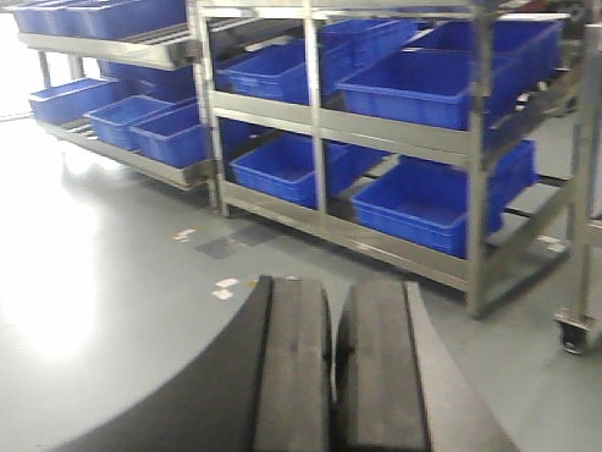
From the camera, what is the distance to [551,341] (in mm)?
1684

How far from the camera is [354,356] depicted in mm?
89

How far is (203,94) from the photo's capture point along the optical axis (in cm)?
253.7

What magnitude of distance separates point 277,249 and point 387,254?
51.0cm

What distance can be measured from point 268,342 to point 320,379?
11 mm

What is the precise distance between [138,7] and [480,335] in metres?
2.23

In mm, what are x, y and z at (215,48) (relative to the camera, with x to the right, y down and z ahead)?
(-353, -734, 2463)

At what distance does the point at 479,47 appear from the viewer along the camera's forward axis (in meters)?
1.55

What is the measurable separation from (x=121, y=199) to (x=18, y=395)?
58.22 inches

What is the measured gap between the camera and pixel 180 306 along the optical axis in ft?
6.55

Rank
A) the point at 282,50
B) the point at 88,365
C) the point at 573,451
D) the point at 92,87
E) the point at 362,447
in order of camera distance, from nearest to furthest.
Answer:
1. the point at 362,447
2. the point at 573,451
3. the point at 88,365
4. the point at 282,50
5. the point at 92,87

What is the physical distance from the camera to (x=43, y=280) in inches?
87.91

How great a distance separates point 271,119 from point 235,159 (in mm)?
448

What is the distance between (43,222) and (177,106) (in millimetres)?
837

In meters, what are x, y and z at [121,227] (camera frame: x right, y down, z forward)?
(-0.780, 0.006, 2.661)

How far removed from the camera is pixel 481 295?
179.8 cm

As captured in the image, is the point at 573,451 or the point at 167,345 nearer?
the point at 573,451

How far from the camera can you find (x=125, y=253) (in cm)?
241.0

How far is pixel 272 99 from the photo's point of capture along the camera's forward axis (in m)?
2.23

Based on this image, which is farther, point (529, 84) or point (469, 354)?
point (529, 84)

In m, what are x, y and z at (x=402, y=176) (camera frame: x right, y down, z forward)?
(0.370, -0.181, 2.192)

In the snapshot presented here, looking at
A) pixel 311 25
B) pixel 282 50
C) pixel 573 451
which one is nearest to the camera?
pixel 573 451

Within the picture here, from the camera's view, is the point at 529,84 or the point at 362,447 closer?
the point at 362,447
